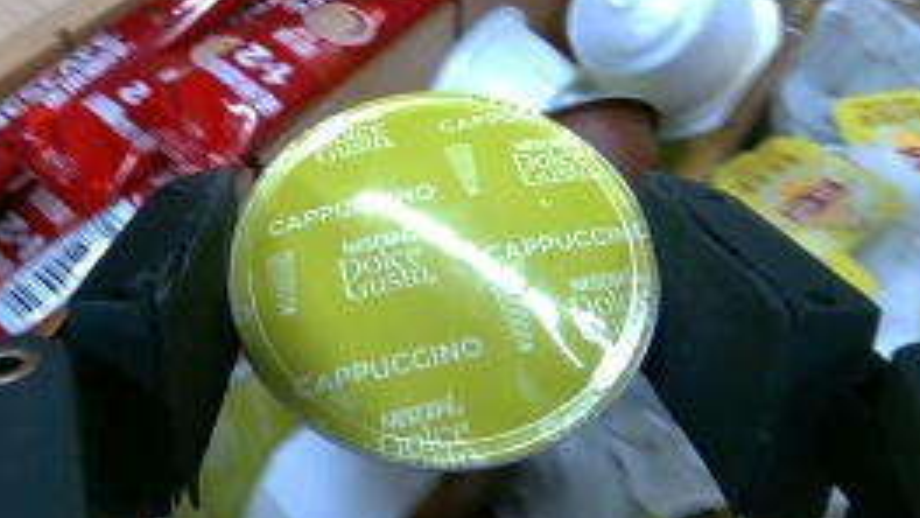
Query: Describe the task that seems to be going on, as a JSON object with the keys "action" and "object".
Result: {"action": "gripping or picking up", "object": "coffee capsule with a green lid"}
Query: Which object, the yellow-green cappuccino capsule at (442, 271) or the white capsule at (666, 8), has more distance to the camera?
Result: The white capsule
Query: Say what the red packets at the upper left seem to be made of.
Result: They seem to be made of shiny plastic or foil wrapping.
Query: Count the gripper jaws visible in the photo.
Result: Two
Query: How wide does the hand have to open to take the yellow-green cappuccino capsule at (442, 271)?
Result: 4.7 cm
